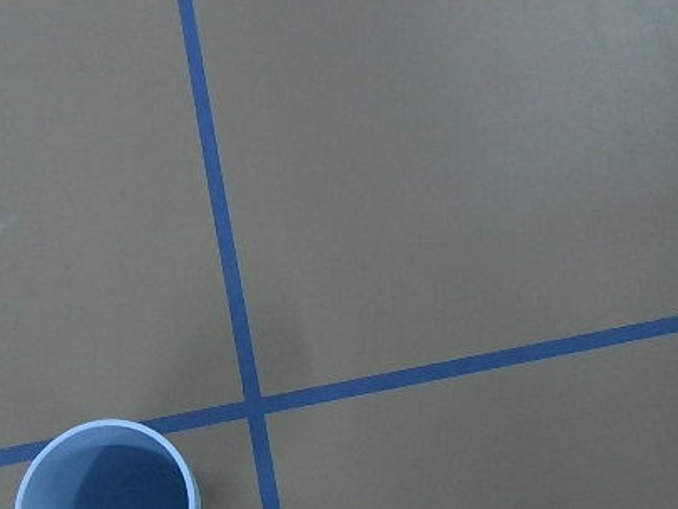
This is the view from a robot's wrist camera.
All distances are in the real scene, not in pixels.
Question: What is the direct line distance between the spot at pixel (84,380) and the spot at pixel (241,474)?
Answer: Going straight from the spot at pixel (84,380) to the spot at pixel (241,474) covers 4.3 inches.

Question: Answer this for the image: the spot at pixel (241,474) closer to the camera than the spot at pixel (643,148)? Return a boolean.
Answer: true

Question: What is the distance between the camera and the spot at pixel (283,417)?
Answer: The distance between the lens and the spot at pixel (283,417) is 18.0 inches.

Question: the depth at the spot at pixel (84,380)?
Answer: From where the picture was taken, the spot at pixel (84,380) is about 18.0 inches away.

Question: Under 39 inches from the camera, the spot at pixel (273,193)? Return a boolean.
Answer: true

